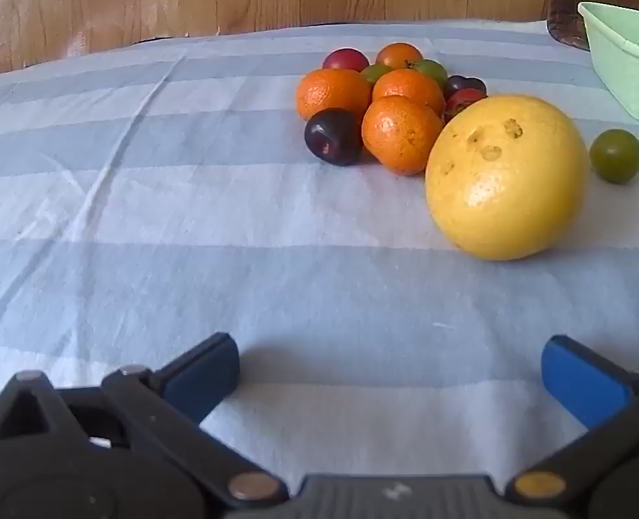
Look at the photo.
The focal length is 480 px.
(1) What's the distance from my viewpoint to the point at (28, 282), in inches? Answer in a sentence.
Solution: The point at (28, 282) has a depth from the camera of 7.5 inches.
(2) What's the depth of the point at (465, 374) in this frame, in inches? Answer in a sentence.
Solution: Seen from the camera, the point at (465, 374) lies at a depth of 5.7 inches.
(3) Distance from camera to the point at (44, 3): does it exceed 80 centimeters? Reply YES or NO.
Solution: NO
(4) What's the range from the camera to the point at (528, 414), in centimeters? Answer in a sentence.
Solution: The distance between the lens and the point at (528, 414) is 13.1 centimeters.
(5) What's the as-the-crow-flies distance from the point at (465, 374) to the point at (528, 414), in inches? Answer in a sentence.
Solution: The distance of the point at (465, 374) from the point at (528, 414) is about 0.9 inches.
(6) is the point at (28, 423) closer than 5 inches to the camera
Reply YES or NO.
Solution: YES
